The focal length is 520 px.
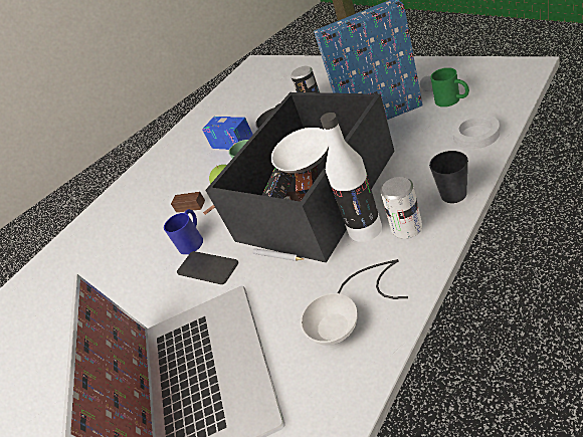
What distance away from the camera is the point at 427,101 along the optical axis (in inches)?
56.06

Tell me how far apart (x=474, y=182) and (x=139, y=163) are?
1.06 m

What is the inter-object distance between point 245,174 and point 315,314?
1.321 feet

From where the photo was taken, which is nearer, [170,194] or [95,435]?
[95,435]

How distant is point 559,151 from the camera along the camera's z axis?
8.025 feet

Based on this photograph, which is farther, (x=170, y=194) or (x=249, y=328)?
(x=170, y=194)

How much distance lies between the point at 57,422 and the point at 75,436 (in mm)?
340

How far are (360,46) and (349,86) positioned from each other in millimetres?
106

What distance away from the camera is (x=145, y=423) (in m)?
0.93

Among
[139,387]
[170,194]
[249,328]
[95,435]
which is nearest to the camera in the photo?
[95,435]

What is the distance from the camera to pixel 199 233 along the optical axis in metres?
1.30

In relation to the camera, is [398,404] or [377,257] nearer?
[377,257]

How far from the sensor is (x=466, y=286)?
208.0cm

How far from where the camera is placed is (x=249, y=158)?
124.6cm

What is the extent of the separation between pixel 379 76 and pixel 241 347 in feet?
2.51

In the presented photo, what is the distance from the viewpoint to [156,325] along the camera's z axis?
3.714 ft

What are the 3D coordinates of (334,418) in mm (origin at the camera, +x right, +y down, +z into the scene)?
(71, 330, 865)

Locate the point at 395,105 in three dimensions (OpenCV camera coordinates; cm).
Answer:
(28.1, -30.4, 140.1)

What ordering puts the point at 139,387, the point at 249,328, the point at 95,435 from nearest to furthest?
1. the point at 95,435
2. the point at 139,387
3. the point at 249,328

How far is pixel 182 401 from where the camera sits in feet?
3.19

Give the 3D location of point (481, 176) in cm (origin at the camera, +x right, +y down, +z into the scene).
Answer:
(42.3, -9.4, 115.3)

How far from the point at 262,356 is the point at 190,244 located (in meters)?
0.39

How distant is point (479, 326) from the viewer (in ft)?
6.36
